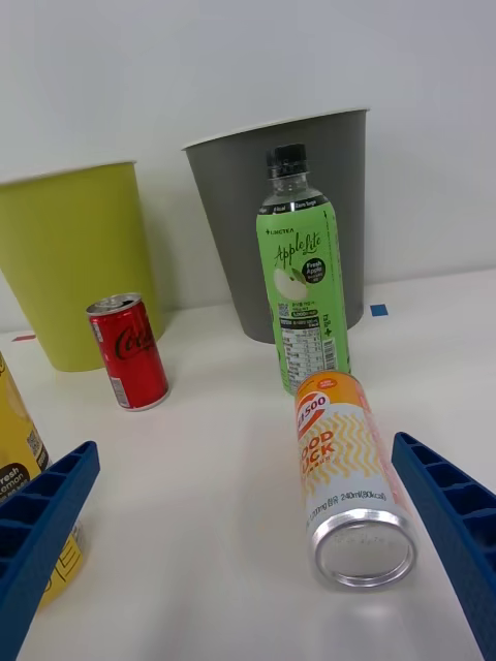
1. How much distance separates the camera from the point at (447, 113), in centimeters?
about 50.2 cm
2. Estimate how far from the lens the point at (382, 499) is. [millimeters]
about 184 mm
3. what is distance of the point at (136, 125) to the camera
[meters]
about 0.550 m
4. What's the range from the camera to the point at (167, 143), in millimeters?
about 556 mm
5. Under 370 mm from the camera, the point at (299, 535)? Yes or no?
yes
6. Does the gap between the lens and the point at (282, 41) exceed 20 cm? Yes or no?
yes
